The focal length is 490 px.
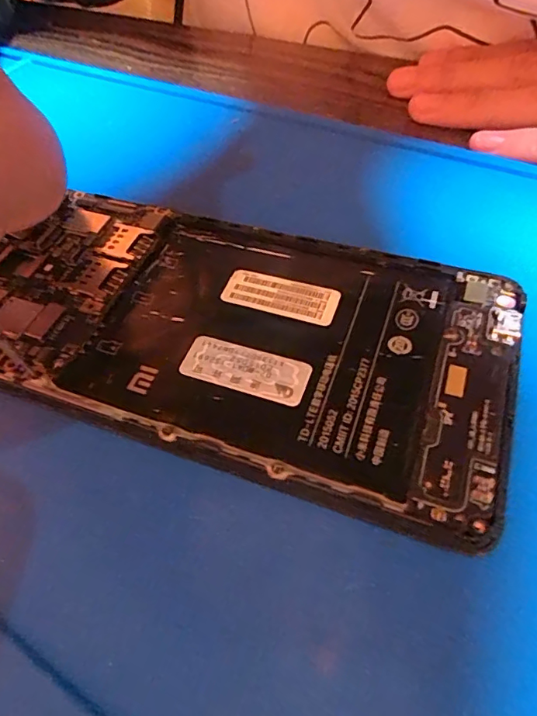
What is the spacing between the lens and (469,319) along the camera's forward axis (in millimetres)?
122

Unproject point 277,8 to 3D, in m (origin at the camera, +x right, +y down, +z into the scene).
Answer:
(0.004, -0.177, 0.250)

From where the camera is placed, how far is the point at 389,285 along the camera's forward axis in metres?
0.132

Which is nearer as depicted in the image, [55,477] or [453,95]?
[55,477]

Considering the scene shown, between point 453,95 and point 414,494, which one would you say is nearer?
point 414,494

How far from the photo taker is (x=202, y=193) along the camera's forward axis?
166 mm

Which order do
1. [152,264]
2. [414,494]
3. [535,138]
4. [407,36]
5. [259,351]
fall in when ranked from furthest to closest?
1. [407,36]
2. [535,138]
3. [152,264]
4. [259,351]
5. [414,494]

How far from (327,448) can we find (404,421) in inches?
0.70

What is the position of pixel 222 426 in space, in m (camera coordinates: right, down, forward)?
(-0.011, 0.015, 0.109)

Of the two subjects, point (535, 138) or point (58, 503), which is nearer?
point (58, 503)

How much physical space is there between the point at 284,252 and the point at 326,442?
6.1 cm

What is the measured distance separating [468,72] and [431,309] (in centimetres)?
12.1

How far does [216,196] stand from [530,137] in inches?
4.15

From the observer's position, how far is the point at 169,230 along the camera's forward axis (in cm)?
14.8

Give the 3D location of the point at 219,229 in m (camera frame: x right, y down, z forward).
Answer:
(-0.015, -0.039, 0.147)

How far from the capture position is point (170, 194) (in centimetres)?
16.3

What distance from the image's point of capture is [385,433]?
105 millimetres

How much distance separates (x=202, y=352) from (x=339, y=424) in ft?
0.125

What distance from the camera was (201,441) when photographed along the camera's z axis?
104mm

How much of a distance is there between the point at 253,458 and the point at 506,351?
2.50 inches

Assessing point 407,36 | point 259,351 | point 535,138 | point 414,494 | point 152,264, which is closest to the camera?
point 414,494

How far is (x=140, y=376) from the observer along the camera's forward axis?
117mm

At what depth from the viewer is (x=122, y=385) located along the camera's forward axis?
0.115m
